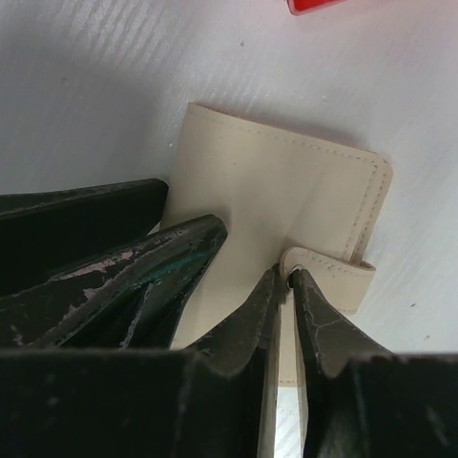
The axial distance from the jaws to the beige card holder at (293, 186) is 3 cm.
